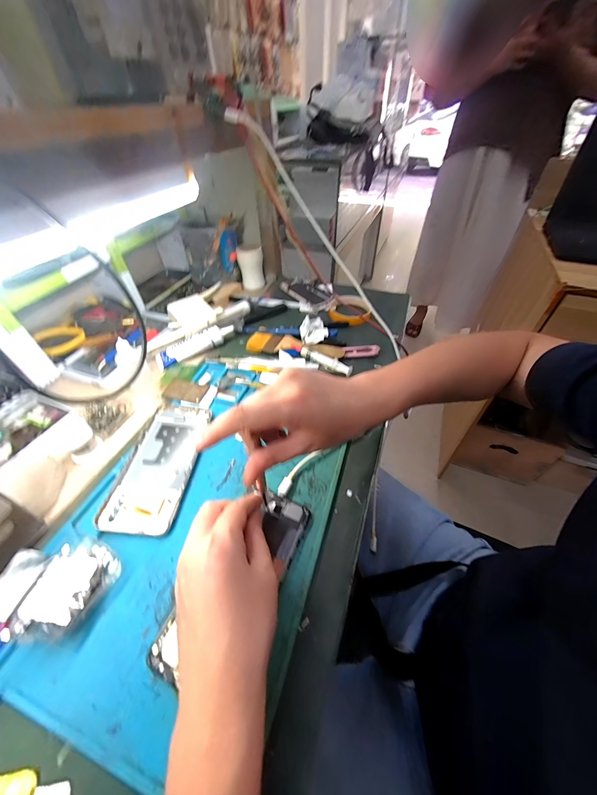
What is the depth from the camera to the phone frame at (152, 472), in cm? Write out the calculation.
Edges: (197, 407), (125, 534)
Physical span parallel to the image plane ≈ 17.0 cm
Apparent span = √((197 - 125)² + (534 - 407)²) = 146 px
Focal length ≈ 290 px
Distance from the camera = focal length × physical span / apparent span = 290 × 17.0 / 146 = 33.8 cm
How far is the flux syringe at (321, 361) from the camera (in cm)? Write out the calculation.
Edges: (294, 349), (351, 372)
Physical span parallel to the image plane ≈ 9.8 cm
Apparent span = √((351 - 294)² + (372 - 349)²) = 61 px
Distance from the camera = focal length × physical span / apparent span = 290 × 9.8 / 61 = 46.6 cm
